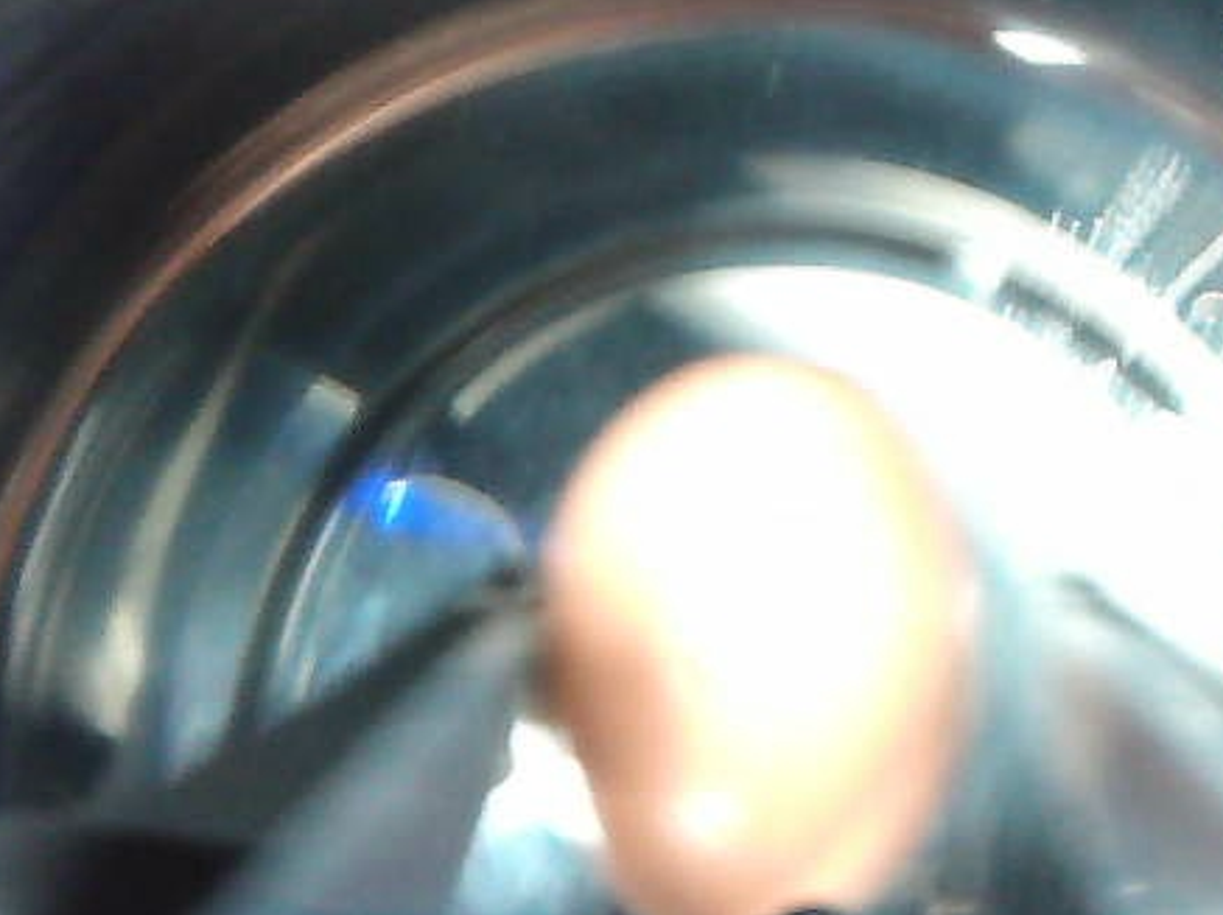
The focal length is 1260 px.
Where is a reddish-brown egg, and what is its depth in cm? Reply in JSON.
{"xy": [757, 625], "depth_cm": 12.2}
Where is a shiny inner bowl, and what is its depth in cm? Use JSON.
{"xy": [214, 373], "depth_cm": 17.2}
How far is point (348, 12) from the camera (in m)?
0.155
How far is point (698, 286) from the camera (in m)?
0.190
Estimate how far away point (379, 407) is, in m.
0.184
